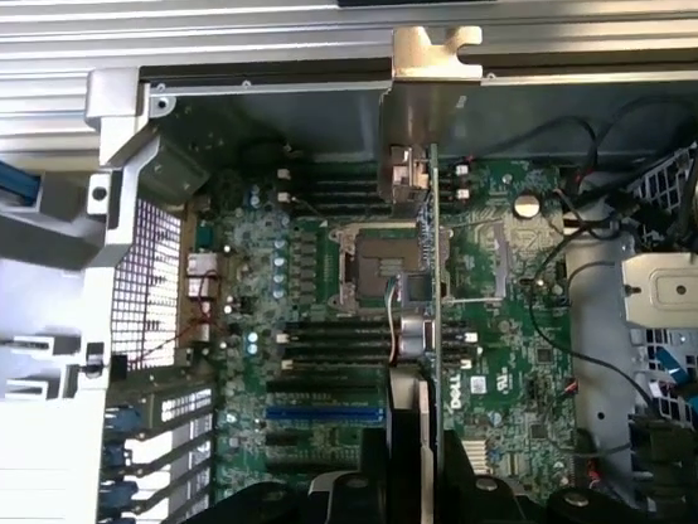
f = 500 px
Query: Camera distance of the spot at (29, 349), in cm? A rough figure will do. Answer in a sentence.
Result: The z-distance from the camera to the spot at (29, 349) is 42 cm.
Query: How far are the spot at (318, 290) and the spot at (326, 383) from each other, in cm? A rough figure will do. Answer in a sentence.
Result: The real-world distance between the spot at (318, 290) and the spot at (326, 383) is approximately 8 cm.
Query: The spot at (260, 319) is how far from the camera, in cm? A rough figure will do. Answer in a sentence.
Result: The spot at (260, 319) appears at a camera distance of 42 cm.
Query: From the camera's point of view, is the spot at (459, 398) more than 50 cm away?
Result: nope
